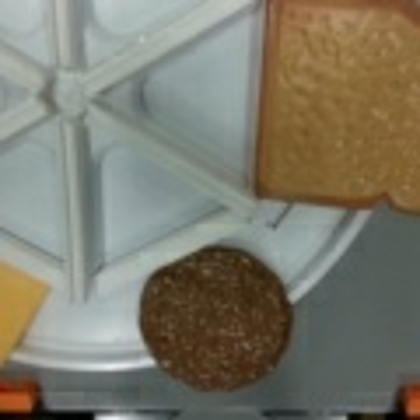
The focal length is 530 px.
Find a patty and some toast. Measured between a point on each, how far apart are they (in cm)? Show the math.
Patty: at (211, 320), depth ≈ 25.3 cm
Toast: at (341, 113), depth ≈ 20.6 cm
Difference across the image ≈ 10.2 cm
Depth difference = 25.3 − 20.6 = 4.7 cm
Straight-line distance = √(difference across the image² + depth difference²) = √(10.2² + 4.7²) = 11.2 cm
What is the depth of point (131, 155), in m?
0.233
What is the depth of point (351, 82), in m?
0.201
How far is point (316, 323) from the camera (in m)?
0.367
